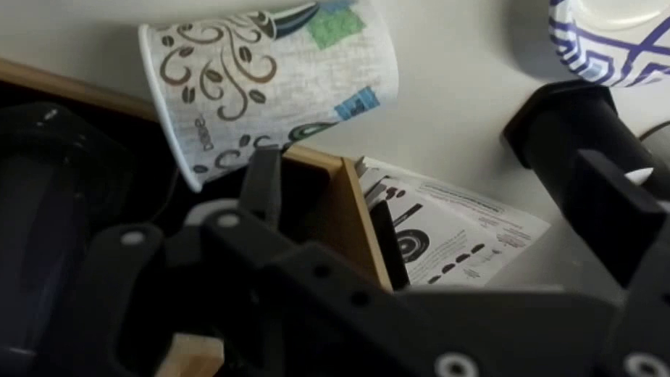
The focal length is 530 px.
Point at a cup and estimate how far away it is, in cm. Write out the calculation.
Position in the image: (263, 75)
Edge pixels: (158, 112), (388, 35)
Size in the image = √((388 - 158)² + (112 - 35)²) = 243 px
Physical size ≈ 11.3 cm
Distance from the camera = focal length × physical size / size in the image = 530 × 11.3 / 243 = 24.6 cm
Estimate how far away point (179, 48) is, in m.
0.242
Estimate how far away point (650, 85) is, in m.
0.385
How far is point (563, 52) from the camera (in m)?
0.306
